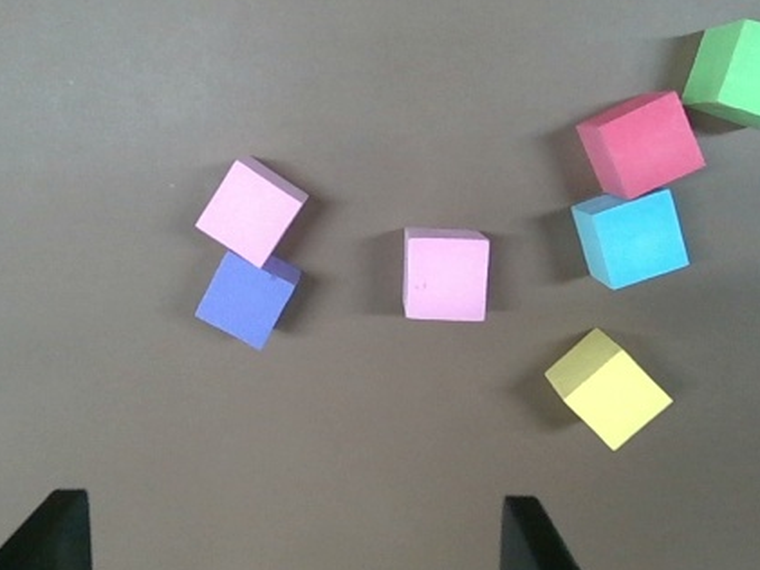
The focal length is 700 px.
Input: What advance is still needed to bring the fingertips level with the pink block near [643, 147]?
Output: 35.3 centimeters.
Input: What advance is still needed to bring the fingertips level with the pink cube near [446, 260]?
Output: 36.7 centimeters.
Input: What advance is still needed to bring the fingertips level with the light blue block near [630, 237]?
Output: 36.1 centimeters.
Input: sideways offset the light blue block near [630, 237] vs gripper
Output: 22.5 centimeters to the right.
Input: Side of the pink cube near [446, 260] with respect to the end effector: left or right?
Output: Right.
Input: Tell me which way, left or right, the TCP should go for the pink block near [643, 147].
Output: Right.
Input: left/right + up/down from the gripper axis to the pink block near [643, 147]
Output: 22.8 centimeters to the right, 11.9 centimeters up.
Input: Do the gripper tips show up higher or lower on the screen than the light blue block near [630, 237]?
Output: Lower.
